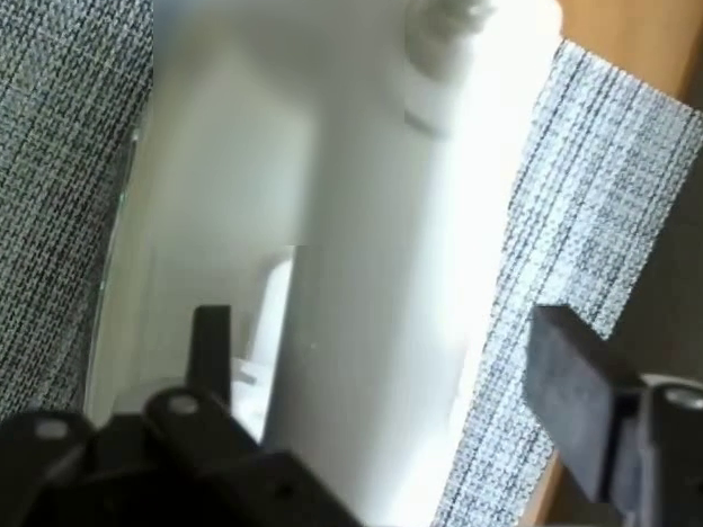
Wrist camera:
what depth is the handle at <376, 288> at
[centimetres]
13.2 centimetres
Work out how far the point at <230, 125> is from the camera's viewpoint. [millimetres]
191 millimetres
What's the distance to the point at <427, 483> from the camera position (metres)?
0.138 metres
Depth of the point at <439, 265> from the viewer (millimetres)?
131 millimetres
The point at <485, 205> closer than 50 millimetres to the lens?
no
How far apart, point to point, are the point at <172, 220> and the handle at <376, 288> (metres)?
0.085 metres
